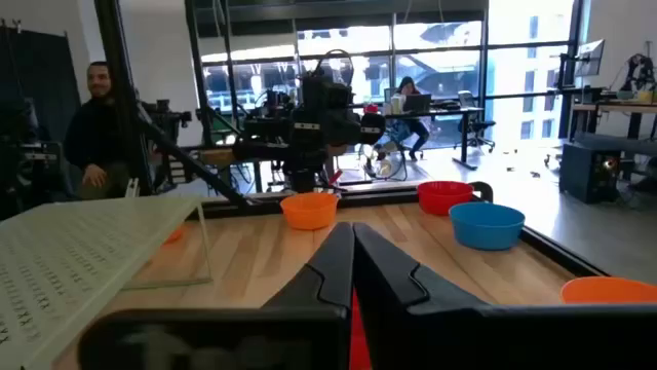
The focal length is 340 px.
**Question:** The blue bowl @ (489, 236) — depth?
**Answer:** 521 mm.

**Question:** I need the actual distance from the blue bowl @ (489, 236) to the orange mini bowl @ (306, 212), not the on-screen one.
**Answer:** 317 mm.

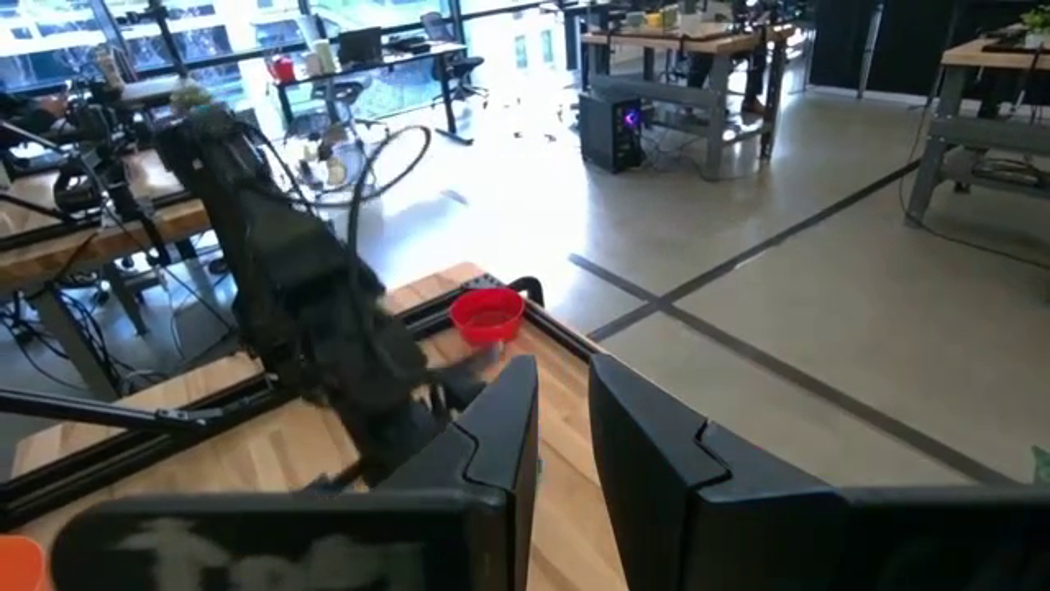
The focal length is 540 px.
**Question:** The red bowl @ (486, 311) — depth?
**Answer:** 907 mm.

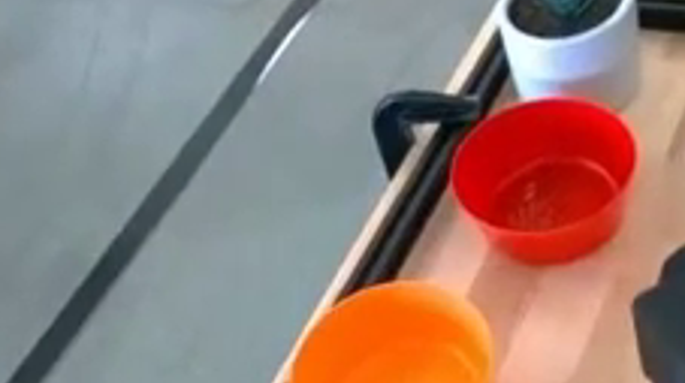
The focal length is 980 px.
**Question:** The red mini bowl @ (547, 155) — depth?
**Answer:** 669 mm.

